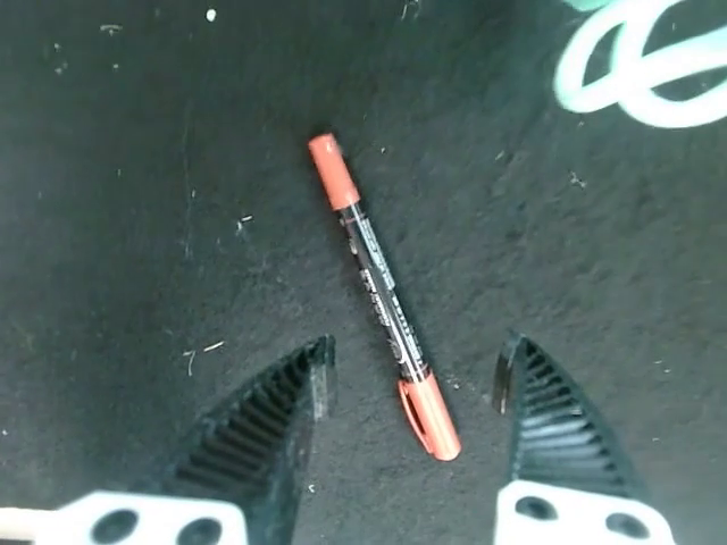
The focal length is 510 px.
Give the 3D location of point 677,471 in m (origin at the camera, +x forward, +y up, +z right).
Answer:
(0.250, -0.097, 0.147)

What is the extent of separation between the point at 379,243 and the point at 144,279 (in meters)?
0.09

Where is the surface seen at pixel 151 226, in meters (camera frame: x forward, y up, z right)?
(0.188, 0.017, -0.082)

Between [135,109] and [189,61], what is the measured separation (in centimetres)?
2.5

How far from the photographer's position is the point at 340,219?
0.19 metres

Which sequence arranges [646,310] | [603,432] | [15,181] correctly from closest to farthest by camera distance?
[603,432], [15,181], [646,310]

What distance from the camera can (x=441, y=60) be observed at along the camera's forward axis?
7.40 inches

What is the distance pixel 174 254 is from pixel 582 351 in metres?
0.17

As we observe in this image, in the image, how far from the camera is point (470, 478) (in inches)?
9.28

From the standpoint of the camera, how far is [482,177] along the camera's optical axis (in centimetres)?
20.1

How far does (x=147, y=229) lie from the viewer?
0.19 m

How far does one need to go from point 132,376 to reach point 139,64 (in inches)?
4.55

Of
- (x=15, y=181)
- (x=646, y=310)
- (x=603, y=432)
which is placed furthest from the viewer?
(x=646, y=310)

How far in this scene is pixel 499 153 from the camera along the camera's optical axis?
0.20m

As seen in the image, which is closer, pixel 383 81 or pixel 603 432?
pixel 603 432

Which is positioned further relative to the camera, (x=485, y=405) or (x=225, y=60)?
(x=485, y=405)

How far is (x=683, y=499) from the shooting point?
25.4 cm

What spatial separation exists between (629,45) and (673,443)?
0.594 feet

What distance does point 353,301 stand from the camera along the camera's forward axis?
20.7cm

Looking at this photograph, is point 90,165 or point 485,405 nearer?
point 90,165

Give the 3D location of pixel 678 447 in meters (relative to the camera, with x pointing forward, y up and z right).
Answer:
(0.247, -0.084, 0.145)

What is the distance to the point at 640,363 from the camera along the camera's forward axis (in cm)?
23.2

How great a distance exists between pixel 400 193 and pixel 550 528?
0.14m
